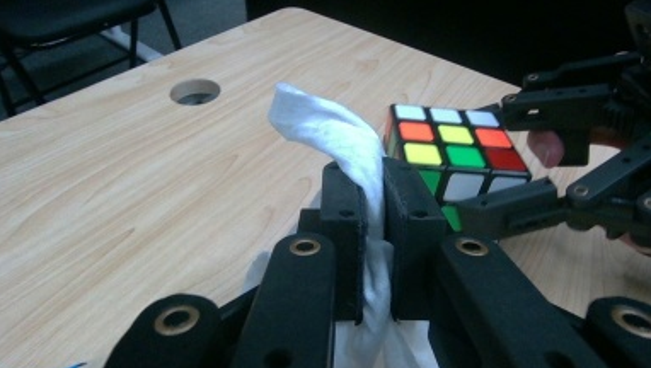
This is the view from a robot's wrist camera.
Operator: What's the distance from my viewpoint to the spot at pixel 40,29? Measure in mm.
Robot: 816
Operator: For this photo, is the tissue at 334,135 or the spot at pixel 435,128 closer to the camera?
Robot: tissue at 334,135
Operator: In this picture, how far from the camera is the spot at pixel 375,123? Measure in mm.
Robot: 352
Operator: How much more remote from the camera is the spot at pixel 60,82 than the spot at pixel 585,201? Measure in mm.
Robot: 1149
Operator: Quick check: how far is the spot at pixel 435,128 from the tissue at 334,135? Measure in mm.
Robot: 90
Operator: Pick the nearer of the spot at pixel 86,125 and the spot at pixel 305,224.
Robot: spot at pixel 305,224
